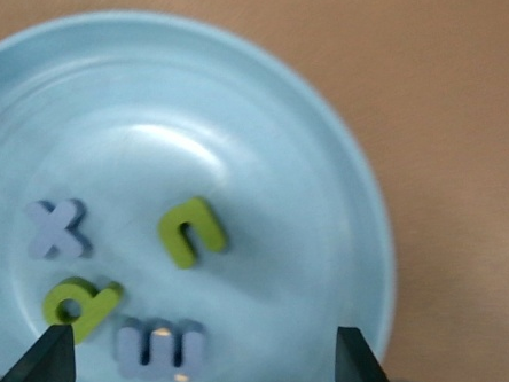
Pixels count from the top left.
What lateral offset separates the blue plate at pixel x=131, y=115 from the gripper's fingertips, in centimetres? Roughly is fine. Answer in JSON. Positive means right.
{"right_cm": -3}
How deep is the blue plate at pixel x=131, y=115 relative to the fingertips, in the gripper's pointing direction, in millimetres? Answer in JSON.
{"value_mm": 26}
